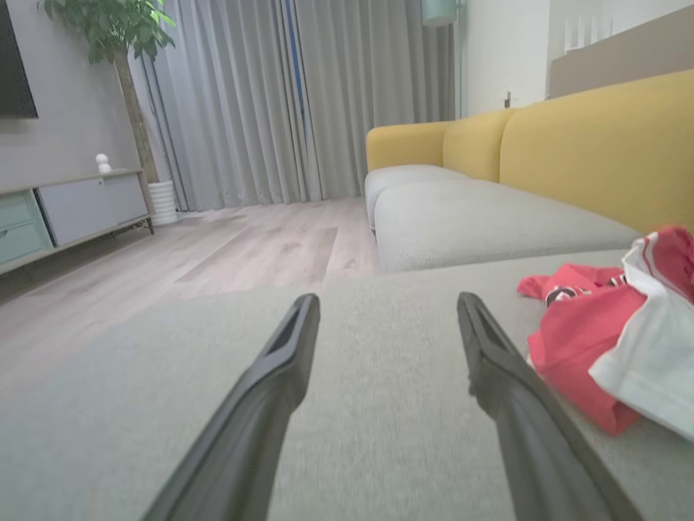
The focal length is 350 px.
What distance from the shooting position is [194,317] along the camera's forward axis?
44.1 cm

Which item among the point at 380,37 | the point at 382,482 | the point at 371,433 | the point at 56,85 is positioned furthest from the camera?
the point at 380,37

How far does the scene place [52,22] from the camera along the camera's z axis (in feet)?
8.410

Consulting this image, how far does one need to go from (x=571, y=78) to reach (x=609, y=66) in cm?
27.4

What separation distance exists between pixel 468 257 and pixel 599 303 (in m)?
0.481

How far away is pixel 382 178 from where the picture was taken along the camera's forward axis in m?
2.132

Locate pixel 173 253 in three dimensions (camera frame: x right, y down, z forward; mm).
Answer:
(-1076, -40, 2323)

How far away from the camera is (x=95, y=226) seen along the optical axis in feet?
7.648

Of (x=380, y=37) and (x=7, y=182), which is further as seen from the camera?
(x=380, y=37)

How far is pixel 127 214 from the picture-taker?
104.55 inches

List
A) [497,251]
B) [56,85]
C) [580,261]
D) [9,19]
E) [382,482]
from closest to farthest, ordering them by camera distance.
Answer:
[382,482] → [580,261] → [497,251] → [9,19] → [56,85]

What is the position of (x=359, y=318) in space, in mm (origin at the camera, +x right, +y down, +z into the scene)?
(14, 62, 381)

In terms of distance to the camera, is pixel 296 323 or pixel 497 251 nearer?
pixel 296 323

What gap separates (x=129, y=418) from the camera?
0.286 meters

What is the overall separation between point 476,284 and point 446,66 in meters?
3.748

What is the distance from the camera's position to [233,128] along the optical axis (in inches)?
147.79

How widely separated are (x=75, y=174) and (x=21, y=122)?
17.61 inches

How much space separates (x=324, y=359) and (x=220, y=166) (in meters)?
3.930

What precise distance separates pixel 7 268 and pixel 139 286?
24.01 inches

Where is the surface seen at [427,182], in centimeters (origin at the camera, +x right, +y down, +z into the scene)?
(35.7, -34.2, 154.0)

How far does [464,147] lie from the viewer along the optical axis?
219.5cm

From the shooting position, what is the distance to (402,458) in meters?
0.213

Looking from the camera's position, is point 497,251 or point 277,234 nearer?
point 497,251
